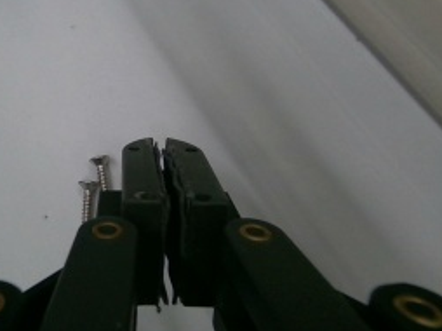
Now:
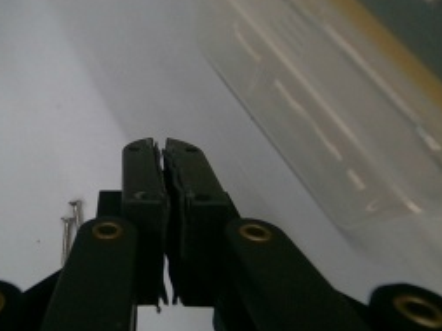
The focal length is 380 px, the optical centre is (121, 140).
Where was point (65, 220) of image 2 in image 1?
[85, 184]
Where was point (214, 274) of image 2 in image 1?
on the gripper
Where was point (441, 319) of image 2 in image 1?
on the gripper
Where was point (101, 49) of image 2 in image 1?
out of view
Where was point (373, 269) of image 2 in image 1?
out of view
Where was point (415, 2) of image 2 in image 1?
out of view
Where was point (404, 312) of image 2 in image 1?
on the gripper
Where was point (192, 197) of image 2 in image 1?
on the gripper
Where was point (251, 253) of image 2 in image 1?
on the gripper
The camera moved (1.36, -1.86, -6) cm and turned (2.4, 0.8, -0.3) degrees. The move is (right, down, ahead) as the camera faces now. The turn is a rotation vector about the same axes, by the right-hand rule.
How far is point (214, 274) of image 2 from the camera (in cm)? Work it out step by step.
Same point in image 1: it moves with the camera, so can't triangulate
Depth by eye ≈ 7.5 cm
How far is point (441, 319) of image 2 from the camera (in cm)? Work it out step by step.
Same point in image 1: it moves with the camera, so can't triangulate
Depth by eye ≈ 5.2 cm
